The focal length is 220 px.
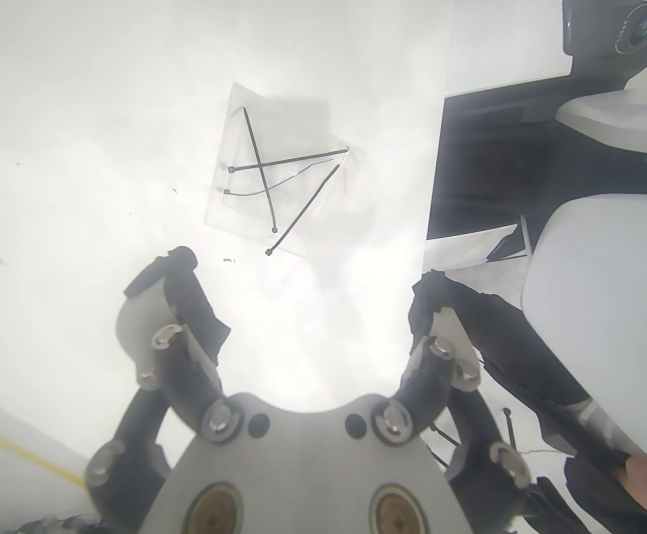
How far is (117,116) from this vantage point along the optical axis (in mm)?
167

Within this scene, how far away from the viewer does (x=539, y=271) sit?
0.218 metres

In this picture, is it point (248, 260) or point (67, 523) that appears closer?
point (248, 260)

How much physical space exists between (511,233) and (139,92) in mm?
810

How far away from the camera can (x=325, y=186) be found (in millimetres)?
205

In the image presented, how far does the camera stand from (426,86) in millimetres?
172

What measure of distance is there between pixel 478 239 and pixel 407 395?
0.702 m

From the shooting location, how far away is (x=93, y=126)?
169mm

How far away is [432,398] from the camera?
6.9 cm

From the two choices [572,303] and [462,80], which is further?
[462,80]

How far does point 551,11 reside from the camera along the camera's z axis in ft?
1.316

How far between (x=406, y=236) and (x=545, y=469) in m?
4.313

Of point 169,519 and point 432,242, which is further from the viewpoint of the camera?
point 432,242

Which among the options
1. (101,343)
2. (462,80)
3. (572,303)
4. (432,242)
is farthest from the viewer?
(432,242)

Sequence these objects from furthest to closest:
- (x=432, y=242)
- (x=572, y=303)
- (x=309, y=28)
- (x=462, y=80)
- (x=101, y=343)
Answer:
(x=432, y=242) > (x=462, y=80) > (x=101, y=343) > (x=572, y=303) > (x=309, y=28)

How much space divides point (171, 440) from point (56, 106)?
1.671 ft

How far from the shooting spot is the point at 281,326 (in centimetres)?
29.2

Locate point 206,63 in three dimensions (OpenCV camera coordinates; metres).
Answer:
(-0.072, -0.139, 0.156)

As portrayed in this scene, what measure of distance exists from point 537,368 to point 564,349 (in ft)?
1.950

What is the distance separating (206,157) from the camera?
0.609 ft

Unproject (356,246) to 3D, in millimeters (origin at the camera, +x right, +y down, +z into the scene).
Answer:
(48, -20, 239)

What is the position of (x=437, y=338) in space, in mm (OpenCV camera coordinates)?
(47, 27, 84)
